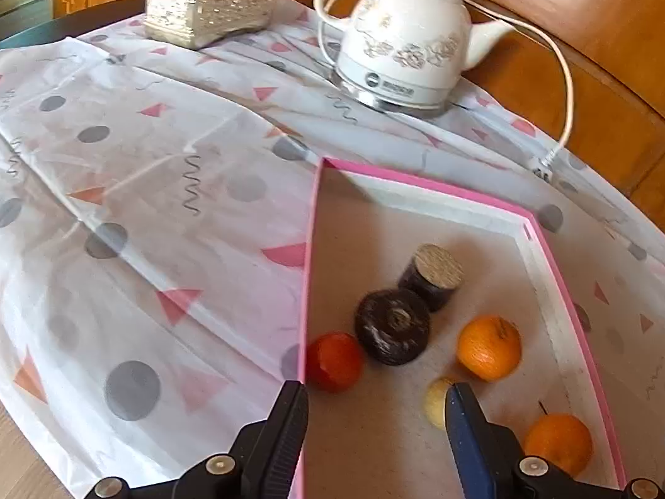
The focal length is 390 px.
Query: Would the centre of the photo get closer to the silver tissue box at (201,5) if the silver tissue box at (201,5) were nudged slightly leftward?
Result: No
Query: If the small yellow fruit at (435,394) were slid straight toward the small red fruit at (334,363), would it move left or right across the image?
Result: Left
